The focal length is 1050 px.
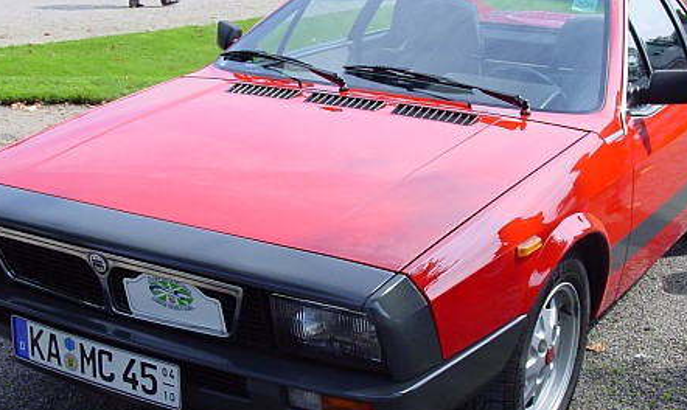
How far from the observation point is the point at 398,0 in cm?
461

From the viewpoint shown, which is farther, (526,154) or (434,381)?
(526,154)

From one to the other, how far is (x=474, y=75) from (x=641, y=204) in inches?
32.8

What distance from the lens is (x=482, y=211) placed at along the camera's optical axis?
316 centimetres

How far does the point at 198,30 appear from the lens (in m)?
13.7

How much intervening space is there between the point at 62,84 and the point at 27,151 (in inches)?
245

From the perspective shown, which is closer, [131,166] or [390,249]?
[390,249]

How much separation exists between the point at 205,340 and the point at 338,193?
605 millimetres

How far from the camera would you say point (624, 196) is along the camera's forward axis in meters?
3.95

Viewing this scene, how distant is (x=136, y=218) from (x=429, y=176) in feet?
3.06

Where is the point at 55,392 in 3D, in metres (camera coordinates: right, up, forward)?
(-1.08, -0.70, 3.93)

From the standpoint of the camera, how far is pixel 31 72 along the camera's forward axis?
35.1ft

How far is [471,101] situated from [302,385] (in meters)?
1.60

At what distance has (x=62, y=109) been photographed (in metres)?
8.95

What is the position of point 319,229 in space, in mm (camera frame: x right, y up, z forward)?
(-68, -68, 2990)

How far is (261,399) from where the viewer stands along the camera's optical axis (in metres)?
2.89

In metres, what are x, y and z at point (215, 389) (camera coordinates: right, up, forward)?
(-0.36, -0.52, 2.99)

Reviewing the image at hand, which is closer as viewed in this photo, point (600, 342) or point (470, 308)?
point (470, 308)

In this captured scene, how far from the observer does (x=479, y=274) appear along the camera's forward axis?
3.00m

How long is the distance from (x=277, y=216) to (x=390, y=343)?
559mm

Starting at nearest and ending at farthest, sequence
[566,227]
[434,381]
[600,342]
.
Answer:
[434,381] → [566,227] → [600,342]

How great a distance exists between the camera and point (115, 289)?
3103mm

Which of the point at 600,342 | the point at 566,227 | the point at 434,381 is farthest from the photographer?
the point at 600,342
